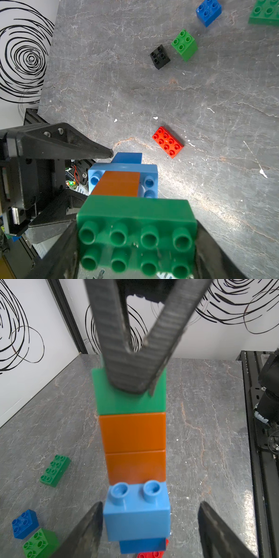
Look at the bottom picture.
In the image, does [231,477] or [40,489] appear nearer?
[231,477]

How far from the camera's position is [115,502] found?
7.6 cm

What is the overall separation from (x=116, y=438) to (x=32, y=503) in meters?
0.38

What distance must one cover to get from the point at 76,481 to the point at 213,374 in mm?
499

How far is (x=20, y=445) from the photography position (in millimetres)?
460

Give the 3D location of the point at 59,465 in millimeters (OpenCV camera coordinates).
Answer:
(-180, 100, 368)

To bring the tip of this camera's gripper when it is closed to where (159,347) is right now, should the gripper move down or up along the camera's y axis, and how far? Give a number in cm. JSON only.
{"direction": "up", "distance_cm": 7.6}

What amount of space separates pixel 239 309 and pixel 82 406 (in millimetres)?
592

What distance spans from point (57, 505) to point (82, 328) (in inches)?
28.46

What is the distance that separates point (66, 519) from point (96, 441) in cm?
17.2

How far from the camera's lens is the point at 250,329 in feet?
1.69

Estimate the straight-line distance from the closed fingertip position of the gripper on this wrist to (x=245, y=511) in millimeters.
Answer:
262

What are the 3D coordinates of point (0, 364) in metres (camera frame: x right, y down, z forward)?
(-0.456, -0.166, 0.548)

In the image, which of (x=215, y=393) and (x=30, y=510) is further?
(x=215, y=393)

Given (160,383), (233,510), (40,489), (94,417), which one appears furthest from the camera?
(94,417)

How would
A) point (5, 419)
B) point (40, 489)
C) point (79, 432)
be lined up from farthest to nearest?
point (5, 419), point (79, 432), point (40, 489)

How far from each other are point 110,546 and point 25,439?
377mm

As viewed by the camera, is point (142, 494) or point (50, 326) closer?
point (142, 494)

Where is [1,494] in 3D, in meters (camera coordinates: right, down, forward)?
(-0.310, 0.162, 0.371)

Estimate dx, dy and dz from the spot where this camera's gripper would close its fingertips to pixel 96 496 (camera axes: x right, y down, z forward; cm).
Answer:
(-9.4, 9.9, 23.4)

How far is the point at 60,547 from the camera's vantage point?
6.3 cm

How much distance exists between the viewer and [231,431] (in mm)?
364

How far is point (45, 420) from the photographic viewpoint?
0.51 meters

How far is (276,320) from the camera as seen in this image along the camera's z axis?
47.6 centimetres

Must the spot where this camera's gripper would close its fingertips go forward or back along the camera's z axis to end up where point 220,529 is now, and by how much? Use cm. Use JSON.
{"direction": "back", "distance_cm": 2.8}

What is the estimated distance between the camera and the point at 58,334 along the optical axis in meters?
0.72

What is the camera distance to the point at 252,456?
1.045 ft
